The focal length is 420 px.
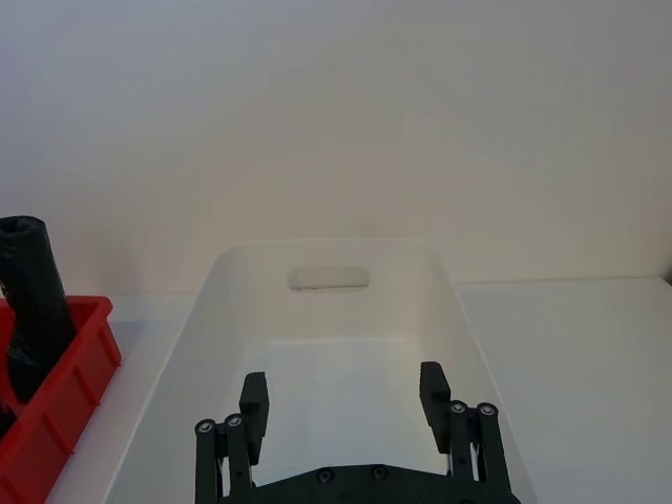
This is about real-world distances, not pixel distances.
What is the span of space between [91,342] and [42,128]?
0.729 ft

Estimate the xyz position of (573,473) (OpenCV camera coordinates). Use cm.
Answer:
(17.6, 16.2, 30.1)

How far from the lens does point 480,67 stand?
0.37m

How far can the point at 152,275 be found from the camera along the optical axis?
1.657ft

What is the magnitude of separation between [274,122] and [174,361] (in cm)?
24.3

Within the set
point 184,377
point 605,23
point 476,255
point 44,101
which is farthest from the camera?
point 476,255

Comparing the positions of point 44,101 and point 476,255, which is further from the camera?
point 476,255

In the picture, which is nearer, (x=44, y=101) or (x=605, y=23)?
(x=605, y=23)

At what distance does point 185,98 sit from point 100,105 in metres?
0.09

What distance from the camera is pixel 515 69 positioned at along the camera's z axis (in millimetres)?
371

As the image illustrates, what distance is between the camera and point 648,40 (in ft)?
1.17

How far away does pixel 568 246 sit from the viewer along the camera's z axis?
471mm

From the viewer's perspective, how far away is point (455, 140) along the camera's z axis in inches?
16.06

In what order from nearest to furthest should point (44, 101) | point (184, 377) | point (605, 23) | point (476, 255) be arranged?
point (184, 377)
point (605, 23)
point (44, 101)
point (476, 255)

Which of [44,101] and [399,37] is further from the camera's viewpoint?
[44,101]

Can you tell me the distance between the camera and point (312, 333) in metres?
0.43

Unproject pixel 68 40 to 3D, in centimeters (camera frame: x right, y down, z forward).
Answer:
(-23.7, -18.9, 36.6)

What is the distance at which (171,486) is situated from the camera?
0.836 ft

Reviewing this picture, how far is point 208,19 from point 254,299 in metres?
0.26

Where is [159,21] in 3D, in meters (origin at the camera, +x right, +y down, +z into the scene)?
(-0.152, -0.201, 0.356)

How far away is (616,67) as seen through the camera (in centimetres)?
36.7

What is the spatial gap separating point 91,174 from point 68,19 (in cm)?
14.6

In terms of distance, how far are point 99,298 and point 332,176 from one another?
0.26 m
